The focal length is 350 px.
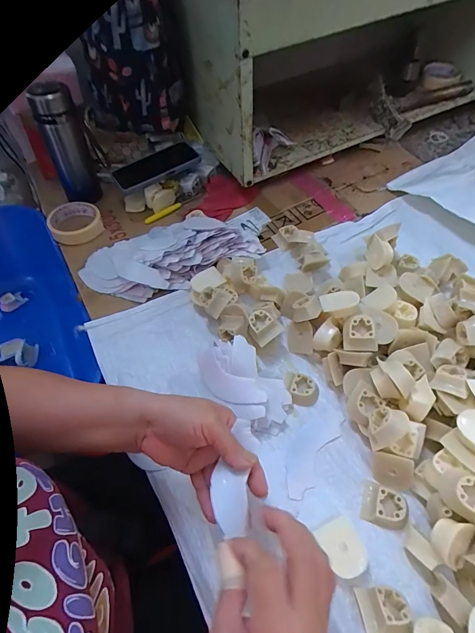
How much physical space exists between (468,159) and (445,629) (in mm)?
811

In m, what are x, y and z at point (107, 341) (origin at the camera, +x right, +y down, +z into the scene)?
(-0.193, 0.036, 0.522)

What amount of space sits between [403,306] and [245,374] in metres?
0.236

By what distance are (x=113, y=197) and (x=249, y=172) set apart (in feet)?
0.904

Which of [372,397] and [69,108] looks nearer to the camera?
[372,397]

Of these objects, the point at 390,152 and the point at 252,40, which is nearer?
the point at 252,40

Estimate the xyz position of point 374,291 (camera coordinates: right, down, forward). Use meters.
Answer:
(0.198, -0.036, 0.507)

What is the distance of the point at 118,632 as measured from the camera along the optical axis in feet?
1.182

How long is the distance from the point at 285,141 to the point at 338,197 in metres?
0.152

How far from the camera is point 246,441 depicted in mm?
340

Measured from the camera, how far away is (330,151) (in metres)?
0.710

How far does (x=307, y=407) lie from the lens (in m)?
0.464

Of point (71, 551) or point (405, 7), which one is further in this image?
point (405, 7)

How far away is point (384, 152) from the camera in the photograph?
75.9 centimetres

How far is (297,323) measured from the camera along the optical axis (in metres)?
0.507

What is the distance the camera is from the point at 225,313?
0.501 metres

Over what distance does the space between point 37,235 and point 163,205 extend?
0.347 m

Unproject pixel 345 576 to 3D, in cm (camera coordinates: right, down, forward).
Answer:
(10.6, 25.6, 34.6)

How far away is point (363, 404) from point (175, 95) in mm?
620

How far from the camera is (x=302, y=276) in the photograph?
1.912ft

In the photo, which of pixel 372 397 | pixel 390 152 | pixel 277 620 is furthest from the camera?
pixel 390 152

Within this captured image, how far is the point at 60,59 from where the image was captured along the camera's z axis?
0.633 metres

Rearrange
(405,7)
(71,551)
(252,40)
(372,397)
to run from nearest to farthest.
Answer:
1. (71,551)
2. (372,397)
3. (252,40)
4. (405,7)
